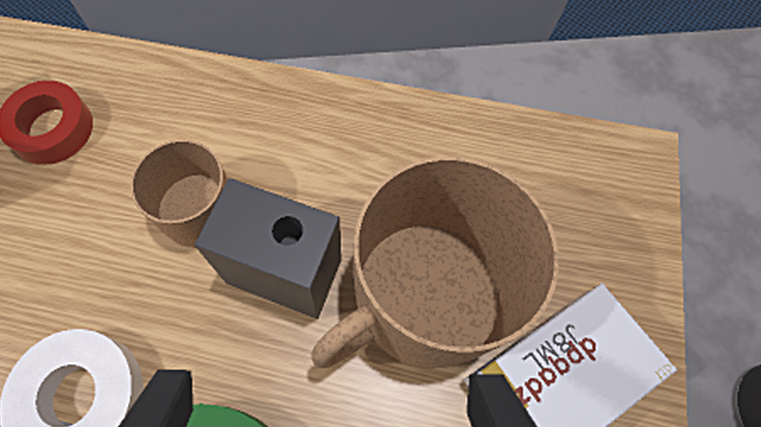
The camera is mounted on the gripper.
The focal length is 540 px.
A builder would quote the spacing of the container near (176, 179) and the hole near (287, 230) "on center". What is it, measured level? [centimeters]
7.9
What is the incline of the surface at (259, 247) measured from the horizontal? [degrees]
0
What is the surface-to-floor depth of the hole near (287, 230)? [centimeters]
2.9
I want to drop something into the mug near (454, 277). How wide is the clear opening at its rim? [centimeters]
8.8
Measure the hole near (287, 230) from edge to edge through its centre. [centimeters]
1.5
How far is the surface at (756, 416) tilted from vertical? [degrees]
0
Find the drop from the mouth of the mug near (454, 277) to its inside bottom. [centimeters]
8.8
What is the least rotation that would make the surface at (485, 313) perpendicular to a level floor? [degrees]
90
